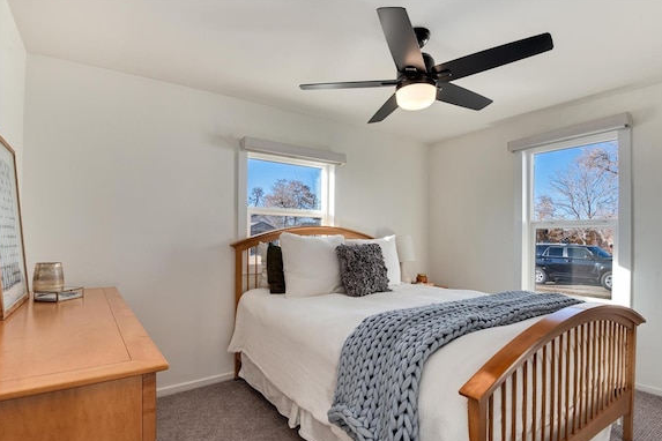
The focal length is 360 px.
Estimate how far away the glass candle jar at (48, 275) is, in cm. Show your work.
Opposite edges: (32, 278), (64, 278)
Physical size ~ 16.2 cm
Size in pixels = 64 - 32 = 32 px
Distance = focal length * physical size / size in pixels = 360 * 16.2 / 32 = 182.2 cm
